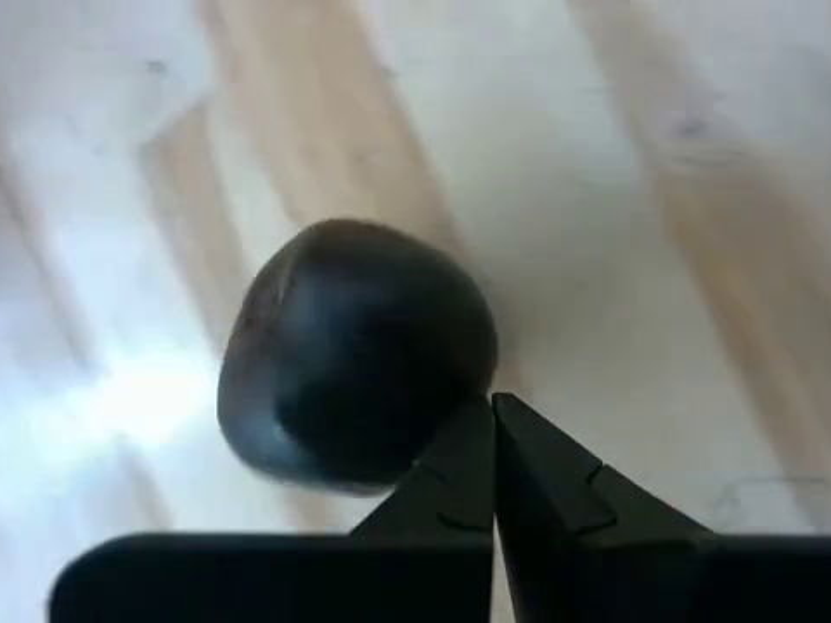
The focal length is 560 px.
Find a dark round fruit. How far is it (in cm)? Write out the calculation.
Location: (360, 353)
Opposite edges: (315, 483), (405, 235)
Span in the image = √((405 - 315)² + (483 - 235)²) = 264 px
Actual span ≈ 5.3 cm
Distance from the camera = focal length · actual span / span in the image = 560 · 5.3 / 264 = 11.2 cm
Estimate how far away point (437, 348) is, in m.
0.109
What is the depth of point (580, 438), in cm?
13.6
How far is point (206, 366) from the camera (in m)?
0.172
